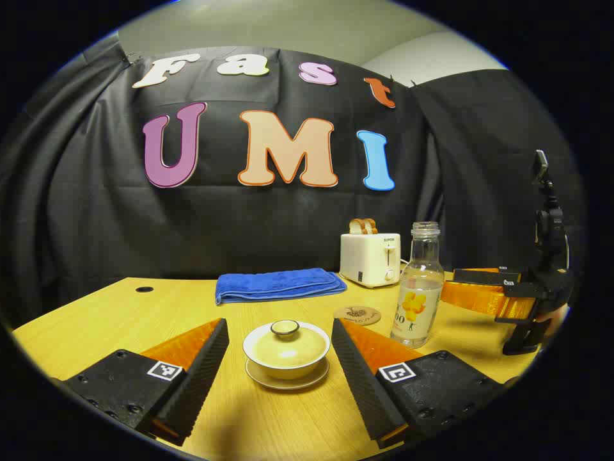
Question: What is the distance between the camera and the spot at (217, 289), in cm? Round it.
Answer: 47 centimeters

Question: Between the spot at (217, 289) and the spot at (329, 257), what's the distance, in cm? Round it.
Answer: 42 centimeters

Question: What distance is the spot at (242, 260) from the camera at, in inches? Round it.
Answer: 26 inches

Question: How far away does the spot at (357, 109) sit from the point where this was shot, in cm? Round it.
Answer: 78 centimeters

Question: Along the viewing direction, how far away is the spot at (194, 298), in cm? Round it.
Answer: 43 centimeters

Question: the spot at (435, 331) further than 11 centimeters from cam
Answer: Yes

